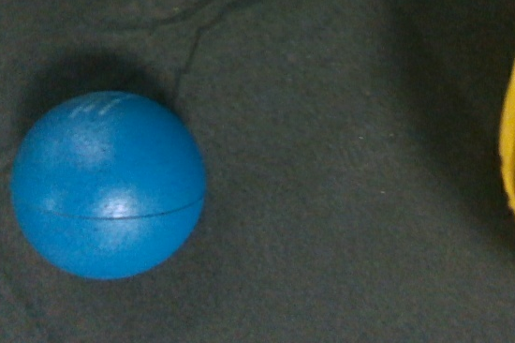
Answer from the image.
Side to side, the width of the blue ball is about 6 cm.
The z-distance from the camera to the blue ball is 16 cm.
